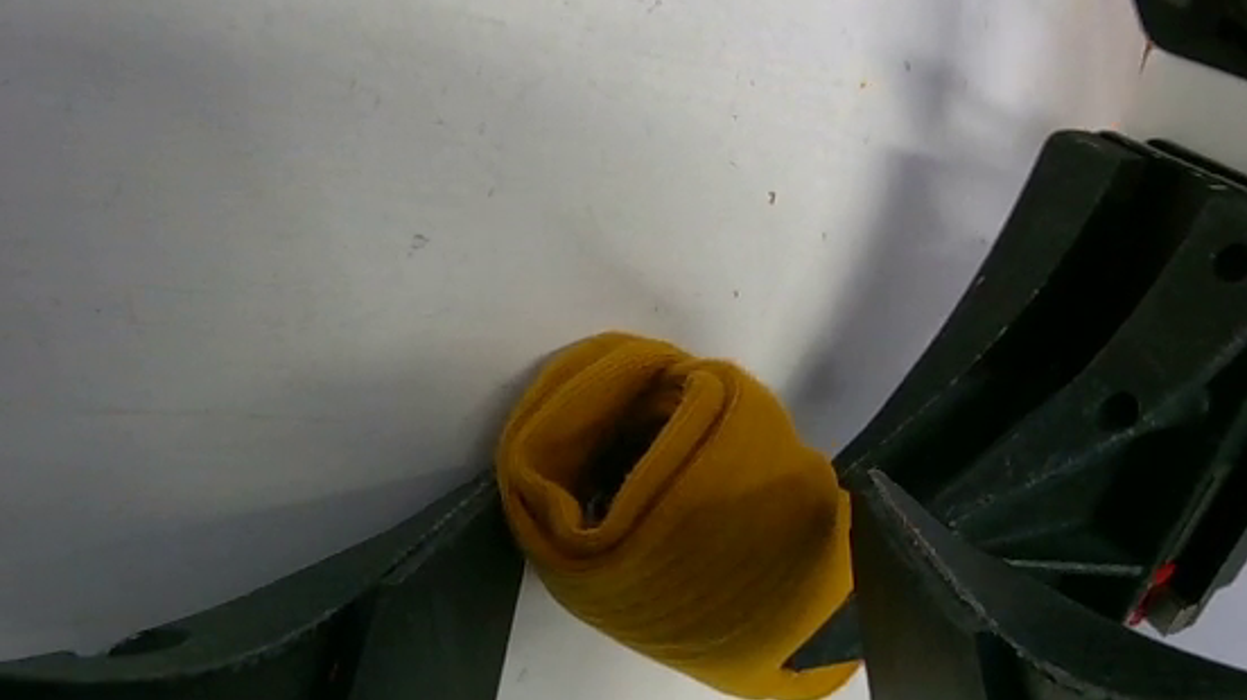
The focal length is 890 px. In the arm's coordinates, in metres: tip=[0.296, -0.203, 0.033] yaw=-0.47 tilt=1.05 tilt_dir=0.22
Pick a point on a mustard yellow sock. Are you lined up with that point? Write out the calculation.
Mustard yellow sock: at (669, 509)
Where the gripper would land if lowered straight down: (684, 485)
Error right in the picture ≈ -0.009 m
Error up in the picture ≈ 0.000 m
Picture right, in the arm's axes = (cos(yaw), sin(yaw)) = (cos(-0.47), sin(-0.47)) = (0.892, -0.453)
Picture up, in the arm's axes = (-sin(yaw), cos(yaw)) = (0.453, 0.892)
Move = error right * picture right + error up * picture up = -0.009 * (0.892, -0.453) + 0.000 * (0.453, 0.892) = (-0.008, 0.004) m
Goal = tip + move = (0.296, -0.203) + (-0.008, 0.004) = (0.288, -0.199) m
Distance to move = sqrt((-0.008)^2 + 0.004^2) = 0.009 m
Lined up (within 0.02 m)? 0.009 < 0.02, so yes
